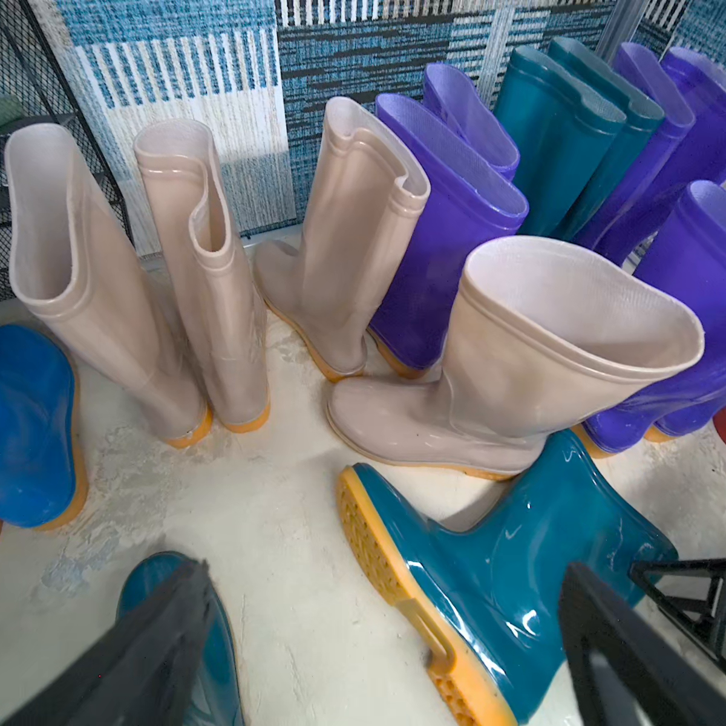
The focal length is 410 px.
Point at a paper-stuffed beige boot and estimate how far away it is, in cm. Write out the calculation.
Pixel: (323, 283)
Opposite edges: (300, 335), (381, 122)
Apparent size = √((381 - 300)² + (335 - 122)²) = 228 px
Real size ≈ 25.7 cm
Depth = focal length × real size / apparent size = 410 × 25.7 / 228 = 46.2 cm
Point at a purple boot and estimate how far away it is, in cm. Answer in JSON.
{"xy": [476, 207], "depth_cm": 31.4}
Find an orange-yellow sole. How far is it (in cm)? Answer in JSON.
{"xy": [472, 697], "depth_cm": 32.7}
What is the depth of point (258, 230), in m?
0.663
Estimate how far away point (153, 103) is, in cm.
47.0
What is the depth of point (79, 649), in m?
0.355
